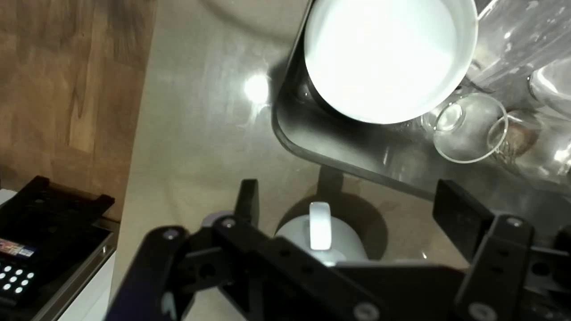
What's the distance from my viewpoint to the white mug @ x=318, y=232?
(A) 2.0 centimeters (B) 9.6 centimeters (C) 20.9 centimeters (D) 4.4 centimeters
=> C
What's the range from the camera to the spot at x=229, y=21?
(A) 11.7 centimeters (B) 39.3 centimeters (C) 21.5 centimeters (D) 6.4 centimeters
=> C
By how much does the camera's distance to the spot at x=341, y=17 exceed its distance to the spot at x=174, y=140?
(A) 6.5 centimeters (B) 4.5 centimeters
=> A
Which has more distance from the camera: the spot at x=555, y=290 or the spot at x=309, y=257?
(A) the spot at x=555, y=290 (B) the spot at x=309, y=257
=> A
